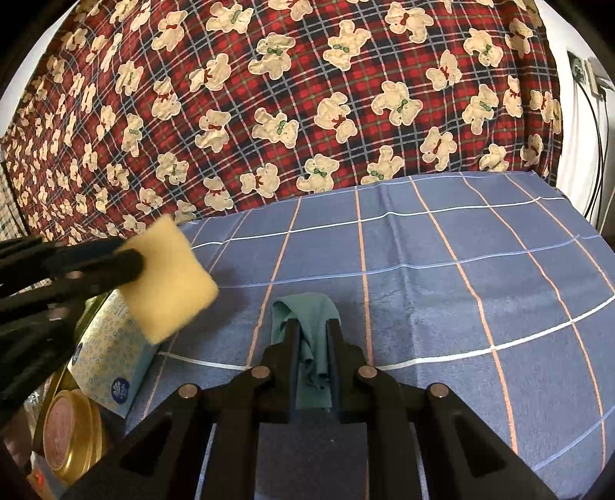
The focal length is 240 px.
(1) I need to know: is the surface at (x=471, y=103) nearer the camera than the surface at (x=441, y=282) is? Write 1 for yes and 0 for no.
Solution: 0
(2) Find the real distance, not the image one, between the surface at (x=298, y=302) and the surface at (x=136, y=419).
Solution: about 18.4 cm
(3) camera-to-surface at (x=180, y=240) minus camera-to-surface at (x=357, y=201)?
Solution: about -18.2 cm
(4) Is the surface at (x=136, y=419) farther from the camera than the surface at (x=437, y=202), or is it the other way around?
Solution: the surface at (x=437, y=202)
